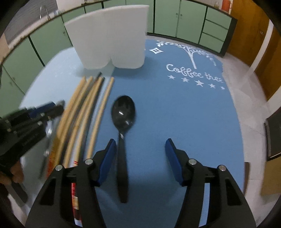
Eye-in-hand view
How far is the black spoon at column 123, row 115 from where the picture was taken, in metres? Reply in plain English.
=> In this image, the depth of the black spoon at column 123, row 115 is roughly 0.134 metres.
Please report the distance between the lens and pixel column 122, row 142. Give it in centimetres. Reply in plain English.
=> Pixel column 122, row 142 has a depth from the camera of 13.0 centimetres.
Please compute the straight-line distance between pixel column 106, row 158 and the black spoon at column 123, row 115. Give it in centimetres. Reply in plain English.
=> Pixel column 106, row 158 and the black spoon at column 123, row 115 sit about 6.3 centimetres from each other.
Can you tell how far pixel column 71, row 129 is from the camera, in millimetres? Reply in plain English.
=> In this image, the depth of pixel column 71, row 129 is roughly 137 millimetres.
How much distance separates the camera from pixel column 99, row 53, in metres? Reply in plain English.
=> Along the camera's viewing axis, pixel column 99, row 53 is 0.177 metres out.
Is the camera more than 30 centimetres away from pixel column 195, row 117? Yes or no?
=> No.
